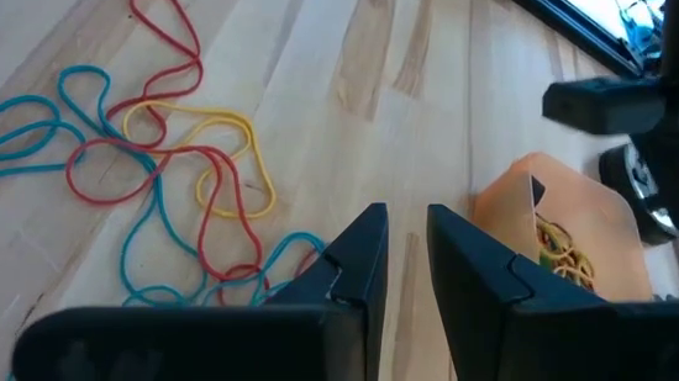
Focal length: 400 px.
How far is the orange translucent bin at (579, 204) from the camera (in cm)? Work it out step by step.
Physical size: about 14.0 cm
Opposite edges: (493, 182), (645, 265)
Apparent size = sqrt((645 - 493)^2 + (265 - 182)^2) = 173 px
Depth = focal length * physical size / apparent size = 400 * 14.0 / 173 = 32.4 cm
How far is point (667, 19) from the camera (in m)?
0.21
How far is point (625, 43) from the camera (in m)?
0.67
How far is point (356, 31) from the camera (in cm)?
36.8
